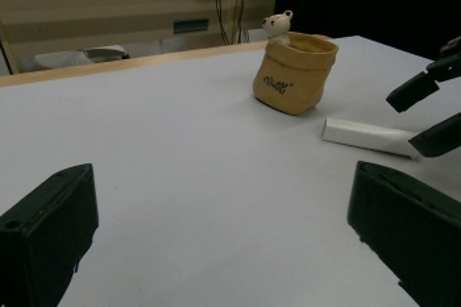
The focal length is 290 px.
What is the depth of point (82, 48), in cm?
136.6
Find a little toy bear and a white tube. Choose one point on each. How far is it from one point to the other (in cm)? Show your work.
Little toy bear: at (277, 23), depth ≈ 30.7 cm
White tube: at (356, 135), depth ≈ 28.8 cm
Difference across the image ≈ 14.4 cm
Depth difference = 30.7 - 28.8 = 1.9 cm
Total distance = √(difference across the image² + depth difference²) = √(14.4² + 1.9²) = 14.5 cm
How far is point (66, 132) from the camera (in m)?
0.299
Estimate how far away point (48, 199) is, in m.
0.070
